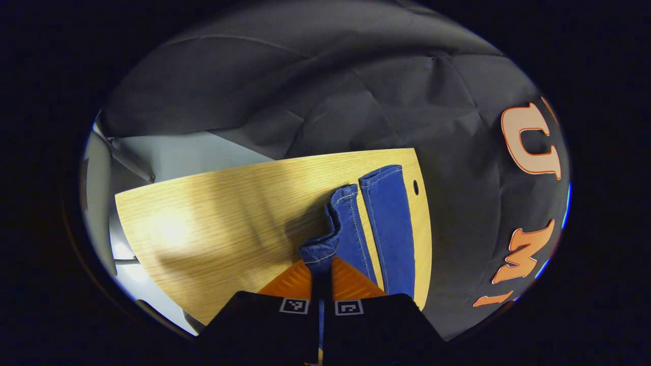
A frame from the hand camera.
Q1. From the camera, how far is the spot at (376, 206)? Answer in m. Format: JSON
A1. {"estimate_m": 0.279}

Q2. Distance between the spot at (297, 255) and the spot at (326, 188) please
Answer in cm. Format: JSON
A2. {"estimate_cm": 10.3}

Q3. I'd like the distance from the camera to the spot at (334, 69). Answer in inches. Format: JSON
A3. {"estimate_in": 15.7}

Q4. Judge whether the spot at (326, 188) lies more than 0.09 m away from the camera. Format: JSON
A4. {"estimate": true}

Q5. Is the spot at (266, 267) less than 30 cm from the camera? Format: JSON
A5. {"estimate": true}

